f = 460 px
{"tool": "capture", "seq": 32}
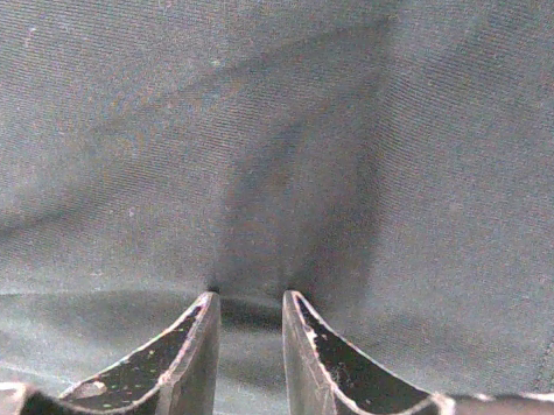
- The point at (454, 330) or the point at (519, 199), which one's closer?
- the point at (519, 199)
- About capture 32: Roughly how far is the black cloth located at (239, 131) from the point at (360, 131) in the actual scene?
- approximately 33 mm
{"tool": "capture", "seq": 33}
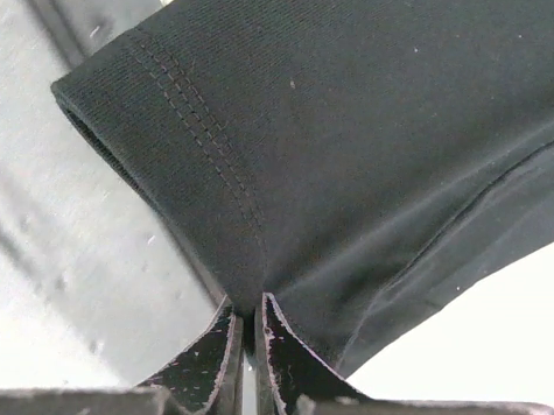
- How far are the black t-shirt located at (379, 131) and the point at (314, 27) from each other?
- approximately 49 mm
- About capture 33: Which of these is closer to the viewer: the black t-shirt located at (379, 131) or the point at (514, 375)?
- the black t-shirt located at (379, 131)
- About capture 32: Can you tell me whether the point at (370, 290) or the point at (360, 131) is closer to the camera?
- the point at (360, 131)
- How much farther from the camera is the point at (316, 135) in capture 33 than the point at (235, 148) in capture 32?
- 40 mm
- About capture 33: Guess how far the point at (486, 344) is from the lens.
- approximately 299 mm
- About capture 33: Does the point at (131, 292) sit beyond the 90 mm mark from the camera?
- yep
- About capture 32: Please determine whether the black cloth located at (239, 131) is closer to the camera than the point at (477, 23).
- nope
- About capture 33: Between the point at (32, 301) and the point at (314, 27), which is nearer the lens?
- the point at (314, 27)
